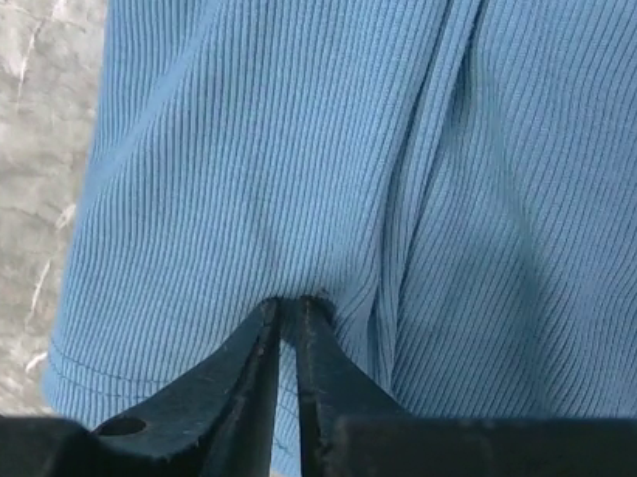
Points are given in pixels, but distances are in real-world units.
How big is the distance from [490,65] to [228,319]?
0.082m

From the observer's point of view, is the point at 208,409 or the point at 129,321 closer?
the point at 208,409

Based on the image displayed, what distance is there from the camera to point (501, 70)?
0.117 m

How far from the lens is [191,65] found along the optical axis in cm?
12.8

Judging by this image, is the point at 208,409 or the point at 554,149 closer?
the point at 208,409

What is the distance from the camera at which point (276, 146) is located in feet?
0.434

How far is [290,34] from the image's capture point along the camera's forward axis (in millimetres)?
123

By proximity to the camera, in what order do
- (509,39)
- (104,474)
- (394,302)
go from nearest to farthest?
1. (104,474)
2. (509,39)
3. (394,302)

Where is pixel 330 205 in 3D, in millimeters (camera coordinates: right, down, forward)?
(3, -7, 133)

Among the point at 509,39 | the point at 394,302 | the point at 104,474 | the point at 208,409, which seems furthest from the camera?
the point at 394,302

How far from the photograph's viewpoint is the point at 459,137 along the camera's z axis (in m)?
0.126

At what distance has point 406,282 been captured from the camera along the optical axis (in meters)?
0.139

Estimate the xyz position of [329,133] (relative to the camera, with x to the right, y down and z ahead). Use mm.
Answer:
(2, -22, 128)

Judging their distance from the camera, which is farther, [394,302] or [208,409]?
[394,302]

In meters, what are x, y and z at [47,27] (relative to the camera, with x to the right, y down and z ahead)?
(-0.068, -0.053, 0.151)

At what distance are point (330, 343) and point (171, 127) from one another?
0.193 feet

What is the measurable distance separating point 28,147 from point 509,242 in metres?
0.130

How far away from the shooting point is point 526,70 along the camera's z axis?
11.5 centimetres

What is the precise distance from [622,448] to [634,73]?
9.5 centimetres

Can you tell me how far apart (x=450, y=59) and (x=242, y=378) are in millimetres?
71

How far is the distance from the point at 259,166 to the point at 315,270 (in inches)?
1.04

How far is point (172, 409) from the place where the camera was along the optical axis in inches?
3.26

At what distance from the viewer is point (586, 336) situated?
0.414 ft
